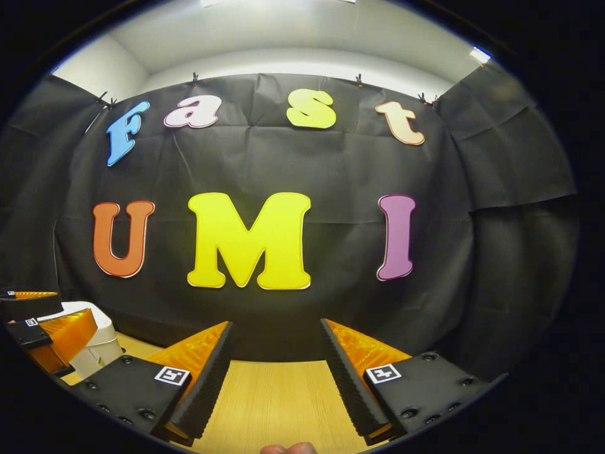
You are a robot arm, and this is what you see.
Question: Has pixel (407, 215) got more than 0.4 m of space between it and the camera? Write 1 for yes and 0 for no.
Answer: 1

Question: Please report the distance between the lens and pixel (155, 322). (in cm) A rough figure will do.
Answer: 47 cm.

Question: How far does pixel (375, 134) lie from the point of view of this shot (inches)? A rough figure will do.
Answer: 27 in.

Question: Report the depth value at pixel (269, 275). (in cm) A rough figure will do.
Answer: 54 cm.

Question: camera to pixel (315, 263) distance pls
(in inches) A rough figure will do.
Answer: 22 in.

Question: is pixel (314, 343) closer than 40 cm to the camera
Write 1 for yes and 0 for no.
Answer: 0

